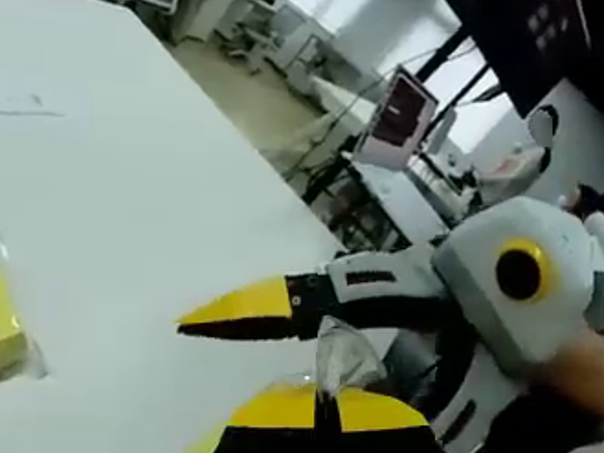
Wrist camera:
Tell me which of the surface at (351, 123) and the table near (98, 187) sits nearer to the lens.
the table near (98, 187)
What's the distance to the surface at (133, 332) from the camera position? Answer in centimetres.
35 centimetres
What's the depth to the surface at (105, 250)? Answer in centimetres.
40 centimetres
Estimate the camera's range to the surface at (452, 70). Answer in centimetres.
410 centimetres
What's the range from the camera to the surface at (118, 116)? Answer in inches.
23 inches
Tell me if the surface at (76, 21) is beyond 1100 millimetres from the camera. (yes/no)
no
